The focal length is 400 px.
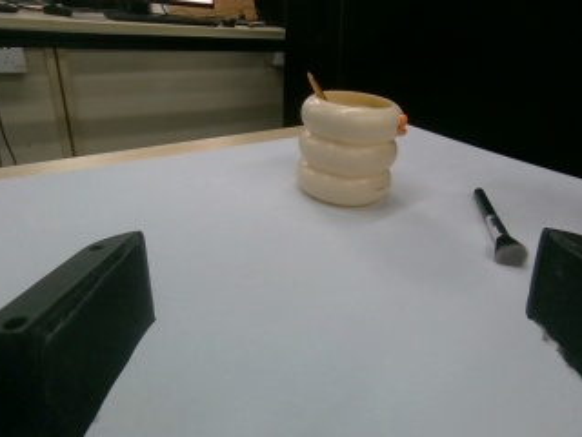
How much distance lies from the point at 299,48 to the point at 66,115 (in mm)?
867

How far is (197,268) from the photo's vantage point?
0.291m

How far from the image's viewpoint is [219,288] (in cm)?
27.2

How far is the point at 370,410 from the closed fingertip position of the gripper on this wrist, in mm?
126

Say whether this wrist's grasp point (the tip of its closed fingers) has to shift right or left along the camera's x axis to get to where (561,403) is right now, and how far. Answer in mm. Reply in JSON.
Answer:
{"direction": "right", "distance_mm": 134}

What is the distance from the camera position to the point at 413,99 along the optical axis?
4.466 ft

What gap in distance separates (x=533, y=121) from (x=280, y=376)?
3.511 ft

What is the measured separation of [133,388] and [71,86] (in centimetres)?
145.2

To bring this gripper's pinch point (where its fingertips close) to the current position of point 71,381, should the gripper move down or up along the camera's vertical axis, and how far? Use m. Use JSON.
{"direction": "down", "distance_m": 0.019}

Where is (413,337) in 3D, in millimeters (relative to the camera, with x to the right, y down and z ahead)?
(77, 75, 245)

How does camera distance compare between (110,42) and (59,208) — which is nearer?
(59,208)

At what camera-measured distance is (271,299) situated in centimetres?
26.6

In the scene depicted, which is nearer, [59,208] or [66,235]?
[66,235]

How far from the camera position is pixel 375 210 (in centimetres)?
40.1

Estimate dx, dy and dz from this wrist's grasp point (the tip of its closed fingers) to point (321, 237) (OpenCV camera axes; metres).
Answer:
(0.014, 0.009, 0.230)

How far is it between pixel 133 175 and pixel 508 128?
1.022 m

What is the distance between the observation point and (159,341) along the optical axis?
227mm

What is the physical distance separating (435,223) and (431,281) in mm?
105

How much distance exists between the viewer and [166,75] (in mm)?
1575

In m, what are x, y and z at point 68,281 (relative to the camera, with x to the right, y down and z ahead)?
(-0.039, 0.011, 0.070)

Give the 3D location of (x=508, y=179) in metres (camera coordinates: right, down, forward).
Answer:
(0.287, -0.052, 0.512)

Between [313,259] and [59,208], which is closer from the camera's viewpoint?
[313,259]

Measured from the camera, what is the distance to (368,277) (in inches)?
11.68

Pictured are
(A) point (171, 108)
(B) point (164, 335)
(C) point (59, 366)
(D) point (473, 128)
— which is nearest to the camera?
(C) point (59, 366)

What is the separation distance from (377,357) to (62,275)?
0.637 ft

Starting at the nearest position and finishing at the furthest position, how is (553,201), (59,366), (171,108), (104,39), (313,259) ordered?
1. (59,366)
2. (313,259)
3. (553,201)
4. (104,39)
5. (171,108)

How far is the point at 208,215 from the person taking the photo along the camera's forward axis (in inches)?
14.29
